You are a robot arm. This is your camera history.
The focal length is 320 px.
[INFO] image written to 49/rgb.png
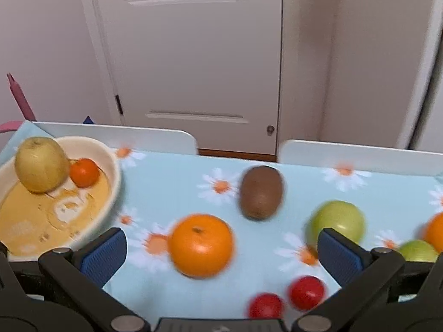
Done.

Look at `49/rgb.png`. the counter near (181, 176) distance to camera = 390 mm
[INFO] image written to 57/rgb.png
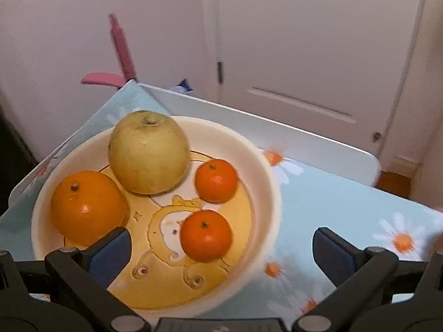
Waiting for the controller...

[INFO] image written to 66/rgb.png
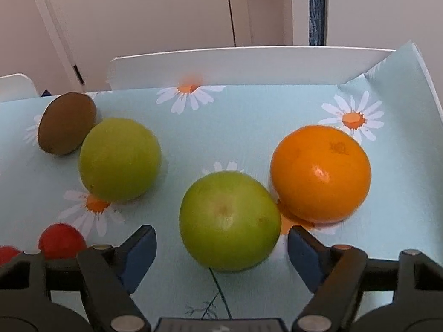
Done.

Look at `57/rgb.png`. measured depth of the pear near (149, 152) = 243 mm
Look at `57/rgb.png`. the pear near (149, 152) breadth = 67 mm
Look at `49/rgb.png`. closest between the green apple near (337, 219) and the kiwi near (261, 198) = the green apple
